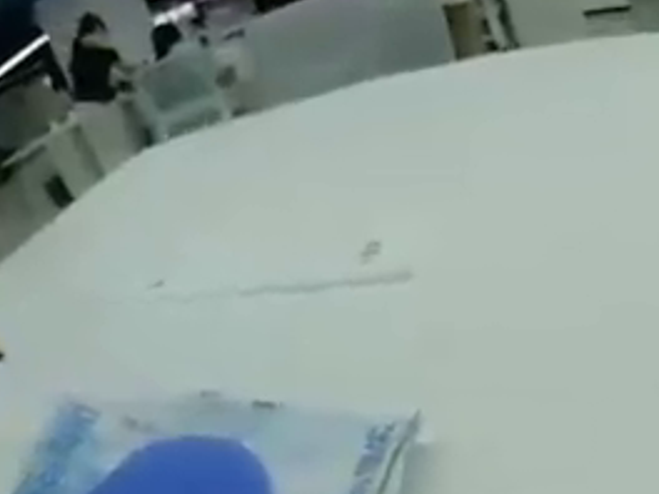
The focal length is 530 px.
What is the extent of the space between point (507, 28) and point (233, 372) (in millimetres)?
2747

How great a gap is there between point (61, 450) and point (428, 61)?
39.00 inches

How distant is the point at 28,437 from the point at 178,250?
24.5 cm

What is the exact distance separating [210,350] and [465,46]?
249.0 cm

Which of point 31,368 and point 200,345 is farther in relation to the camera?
point 31,368

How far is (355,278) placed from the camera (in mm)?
353

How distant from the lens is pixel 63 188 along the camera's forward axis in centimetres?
456.4

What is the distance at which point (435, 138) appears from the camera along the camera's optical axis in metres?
0.539

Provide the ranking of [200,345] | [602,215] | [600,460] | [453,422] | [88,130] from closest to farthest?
[600,460], [453,422], [602,215], [200,345], [88,130]

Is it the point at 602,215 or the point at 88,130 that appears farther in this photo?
the point at 88,130

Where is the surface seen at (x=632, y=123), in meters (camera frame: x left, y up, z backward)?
(-0.279, 0.119, -0.419)

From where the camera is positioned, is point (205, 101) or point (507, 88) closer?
point (507, 88)

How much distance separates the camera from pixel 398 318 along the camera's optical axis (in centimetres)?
30.1

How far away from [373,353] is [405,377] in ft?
0.099

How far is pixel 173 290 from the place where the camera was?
17.16 inches

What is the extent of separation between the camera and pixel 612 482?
0.541 feet

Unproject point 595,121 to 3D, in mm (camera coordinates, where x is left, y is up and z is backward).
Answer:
(-253, 123, -447)

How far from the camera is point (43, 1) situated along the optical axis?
163.78 inches

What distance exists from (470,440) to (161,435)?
158 mm

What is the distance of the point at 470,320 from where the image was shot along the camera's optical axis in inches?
10.88

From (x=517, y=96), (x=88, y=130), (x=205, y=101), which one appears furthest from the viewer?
(x=88, y=130)

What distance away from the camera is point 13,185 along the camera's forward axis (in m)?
4.475

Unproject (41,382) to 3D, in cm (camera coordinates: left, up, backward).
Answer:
(23.7, -10.9, -37.9)
